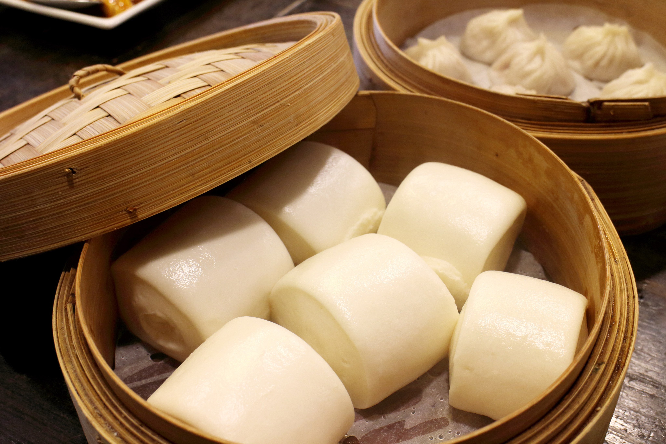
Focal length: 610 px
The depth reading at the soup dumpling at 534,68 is 36 cm.
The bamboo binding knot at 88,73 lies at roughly 26 cm from the camera.
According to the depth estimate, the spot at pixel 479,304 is 23 cm from the camera.
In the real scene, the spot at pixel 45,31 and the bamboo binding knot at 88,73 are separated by 26 cm, point to point.
